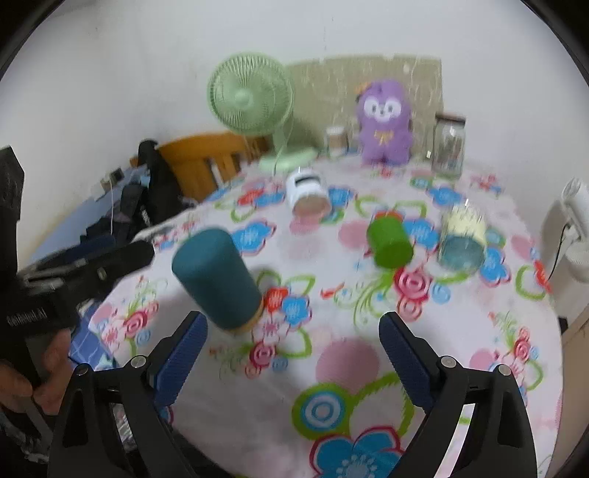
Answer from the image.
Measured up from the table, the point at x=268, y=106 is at 17.6 cm.
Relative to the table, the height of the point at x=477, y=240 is 5.8 cm.
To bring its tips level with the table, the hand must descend 9.8 cm.
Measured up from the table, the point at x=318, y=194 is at 5.3 cm.
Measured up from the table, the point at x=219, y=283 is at 7.9 cm.
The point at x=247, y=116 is 16.6 cm above the table.
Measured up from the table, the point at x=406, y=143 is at 5.4 cm.
